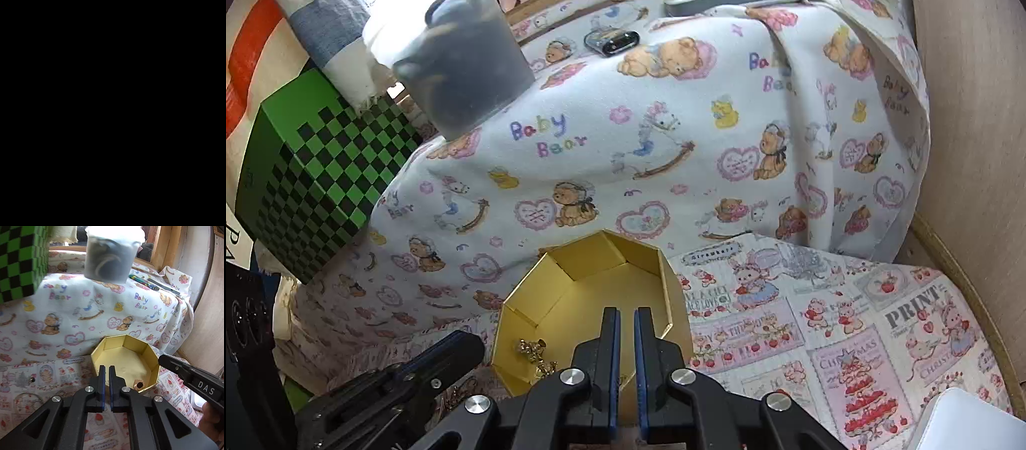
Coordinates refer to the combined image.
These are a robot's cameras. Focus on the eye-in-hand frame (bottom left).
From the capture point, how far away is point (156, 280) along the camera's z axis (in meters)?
0.245

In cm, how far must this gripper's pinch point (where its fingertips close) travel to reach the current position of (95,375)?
5.3

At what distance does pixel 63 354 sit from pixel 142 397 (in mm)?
169

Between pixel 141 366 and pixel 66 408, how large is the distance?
7.36 inches

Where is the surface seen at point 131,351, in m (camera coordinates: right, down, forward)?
(0.046, 0.031, 0.244)

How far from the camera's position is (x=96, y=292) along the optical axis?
13.5cm

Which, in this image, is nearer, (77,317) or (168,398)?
(77,317)

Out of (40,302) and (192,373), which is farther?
(40,302)

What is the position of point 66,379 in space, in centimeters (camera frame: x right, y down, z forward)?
(-7.9, 7.4, 16.4)

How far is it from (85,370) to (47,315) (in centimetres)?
12.1

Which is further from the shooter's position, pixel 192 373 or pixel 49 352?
pixel 49 352

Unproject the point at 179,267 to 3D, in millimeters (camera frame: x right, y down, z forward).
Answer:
(258, -264, 270)

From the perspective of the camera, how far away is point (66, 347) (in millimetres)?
180

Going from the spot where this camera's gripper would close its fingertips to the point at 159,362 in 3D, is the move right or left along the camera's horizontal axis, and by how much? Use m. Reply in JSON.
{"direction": "right", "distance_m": 0.086}

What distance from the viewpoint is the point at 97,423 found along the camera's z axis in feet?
0.393

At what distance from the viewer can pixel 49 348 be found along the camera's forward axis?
163 millimetres

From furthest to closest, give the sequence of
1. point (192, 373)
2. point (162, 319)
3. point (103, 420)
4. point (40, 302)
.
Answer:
1. point (162, 319)
2. point (103, 420)
3. point (40, 302)
4. point (192, 373)

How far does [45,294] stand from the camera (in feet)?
0.338

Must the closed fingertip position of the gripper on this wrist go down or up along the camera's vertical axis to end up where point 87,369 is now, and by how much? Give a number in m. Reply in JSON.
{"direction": "down", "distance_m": 0.022}

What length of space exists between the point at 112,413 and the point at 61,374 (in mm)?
114

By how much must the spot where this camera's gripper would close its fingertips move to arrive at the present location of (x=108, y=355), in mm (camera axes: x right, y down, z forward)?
(1, -1, 95)

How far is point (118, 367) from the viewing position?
208 millimetres

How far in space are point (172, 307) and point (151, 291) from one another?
0.288ft

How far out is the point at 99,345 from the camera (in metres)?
0.192

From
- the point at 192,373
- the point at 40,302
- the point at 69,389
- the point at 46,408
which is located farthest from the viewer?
the point at 69,389

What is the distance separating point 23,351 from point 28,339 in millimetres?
35

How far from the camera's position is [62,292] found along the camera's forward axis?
112 millimetres
